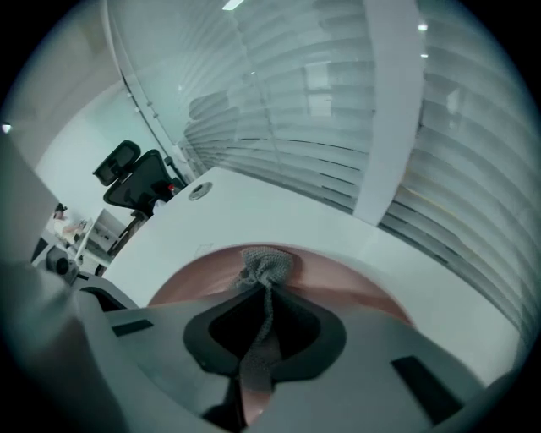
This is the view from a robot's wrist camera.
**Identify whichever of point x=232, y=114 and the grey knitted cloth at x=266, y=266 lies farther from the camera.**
It's point x=232, y=114.

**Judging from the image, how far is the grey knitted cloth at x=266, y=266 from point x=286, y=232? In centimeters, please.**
5.2 centimeters or so.

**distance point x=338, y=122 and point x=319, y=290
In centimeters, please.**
roughly 16.6 centimeters

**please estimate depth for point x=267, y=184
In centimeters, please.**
I'd estimate 21.4 centimeters.

